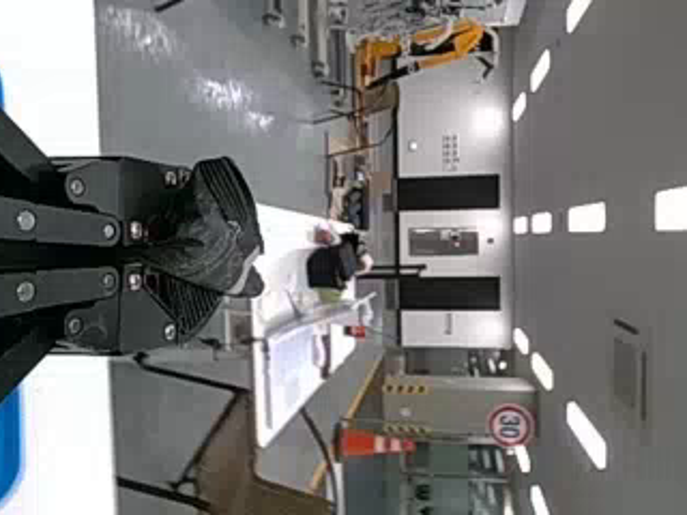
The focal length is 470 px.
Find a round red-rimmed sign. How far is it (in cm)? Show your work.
Position in the image: (512, 421)
Edges: (488, 424), (533, 424)
Apparent span = 533 − 488 = 45 px
Real span ≈ 47.5 cm
Distance = focal length × real span / apparent span = 470 × 47.5 / 45 = 496.1 cm
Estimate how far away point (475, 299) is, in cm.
855.9
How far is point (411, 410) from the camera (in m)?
7.827
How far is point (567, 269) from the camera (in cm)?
564.3
